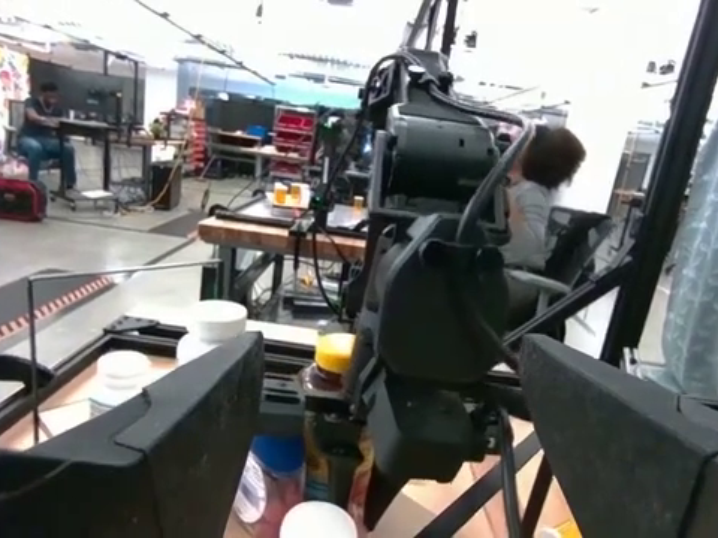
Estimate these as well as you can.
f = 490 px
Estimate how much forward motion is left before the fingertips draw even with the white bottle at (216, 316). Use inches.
approximately 11.5 in

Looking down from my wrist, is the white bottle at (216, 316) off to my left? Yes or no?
yes

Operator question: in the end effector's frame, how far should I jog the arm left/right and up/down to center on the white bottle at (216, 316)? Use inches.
left: 5.4 in, down: 5.0 in

